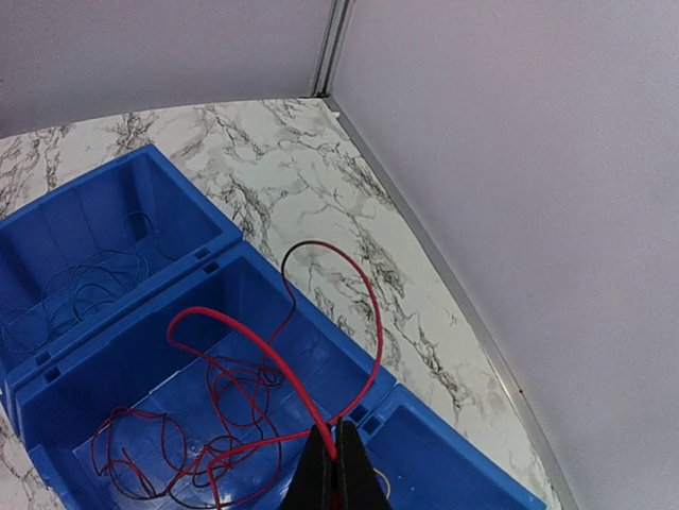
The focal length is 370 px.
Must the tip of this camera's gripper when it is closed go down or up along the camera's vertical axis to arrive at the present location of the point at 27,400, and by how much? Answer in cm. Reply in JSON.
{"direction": "down", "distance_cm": 3.8}

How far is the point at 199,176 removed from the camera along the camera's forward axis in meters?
0.464

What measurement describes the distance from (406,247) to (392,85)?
0.829 feet

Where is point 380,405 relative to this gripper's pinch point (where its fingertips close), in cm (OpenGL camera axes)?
(3.0, -4.4, -12.2)

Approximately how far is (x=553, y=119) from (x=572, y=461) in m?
0.368

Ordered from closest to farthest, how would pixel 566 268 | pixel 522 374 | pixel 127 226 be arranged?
1. pixel 566 268
2. pixel 127 226
3. pixel 522 374

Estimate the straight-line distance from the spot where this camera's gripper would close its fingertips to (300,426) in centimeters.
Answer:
22.9

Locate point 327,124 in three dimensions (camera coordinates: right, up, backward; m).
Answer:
(-0.006, 0.220, -0.608)

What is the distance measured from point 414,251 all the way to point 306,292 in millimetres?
159

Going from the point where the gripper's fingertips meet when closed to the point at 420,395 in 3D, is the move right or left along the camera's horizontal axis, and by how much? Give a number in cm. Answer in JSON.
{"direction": "right", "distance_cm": 8.9}

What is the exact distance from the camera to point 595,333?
282 mm

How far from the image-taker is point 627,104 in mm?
217

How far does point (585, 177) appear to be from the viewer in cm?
27.4

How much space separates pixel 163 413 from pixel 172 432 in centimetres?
1.9

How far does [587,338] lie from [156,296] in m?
0.378

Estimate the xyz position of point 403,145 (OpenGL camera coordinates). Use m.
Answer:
(0.108, 0.159, -0.521)

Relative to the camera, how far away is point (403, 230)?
1.588 feet

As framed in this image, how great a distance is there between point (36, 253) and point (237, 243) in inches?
7.99

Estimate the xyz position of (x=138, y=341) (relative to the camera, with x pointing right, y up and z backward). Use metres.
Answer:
(-0.133, -0.062, -0.225)

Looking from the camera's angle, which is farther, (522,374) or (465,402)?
(522,374)

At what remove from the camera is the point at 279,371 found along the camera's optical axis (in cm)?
32.2

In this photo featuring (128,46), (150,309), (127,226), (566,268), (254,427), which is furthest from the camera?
(128,46)

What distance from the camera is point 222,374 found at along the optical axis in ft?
1.015

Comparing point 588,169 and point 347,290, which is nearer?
point 588,169

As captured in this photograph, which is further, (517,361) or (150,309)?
(517,361)

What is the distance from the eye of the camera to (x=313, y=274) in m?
0.406

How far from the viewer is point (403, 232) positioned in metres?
0.482
